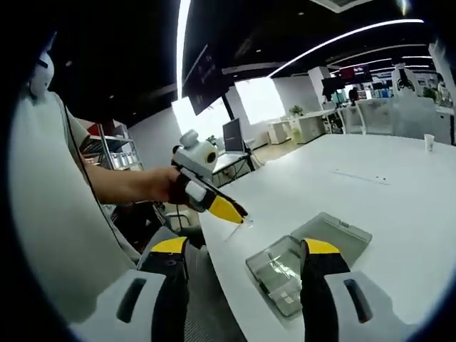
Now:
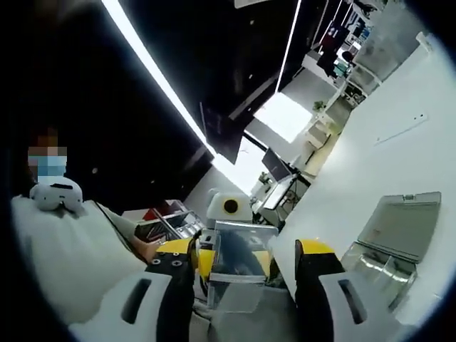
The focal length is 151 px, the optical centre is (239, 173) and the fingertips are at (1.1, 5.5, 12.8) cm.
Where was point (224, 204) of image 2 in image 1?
[209, 153]
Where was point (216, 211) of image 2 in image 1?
[199, 157]
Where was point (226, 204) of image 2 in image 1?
[210, 155]
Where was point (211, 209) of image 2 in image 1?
[195, 152]
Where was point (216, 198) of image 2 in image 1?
[204, 146]
